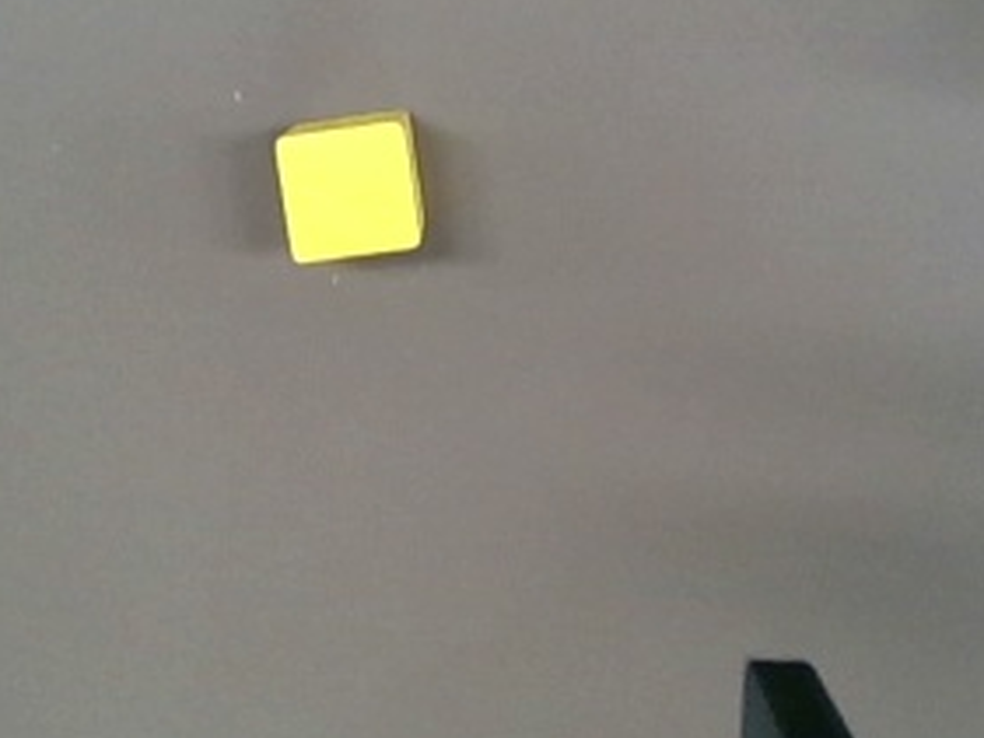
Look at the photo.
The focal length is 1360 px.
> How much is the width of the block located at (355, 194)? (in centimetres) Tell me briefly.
A grasp on the block located at (355, 194) requires a jaw opening of about 5.4 cm.
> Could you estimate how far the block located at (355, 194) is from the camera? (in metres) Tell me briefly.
The block located at (355, 194) is at a depth of 0.512 m.
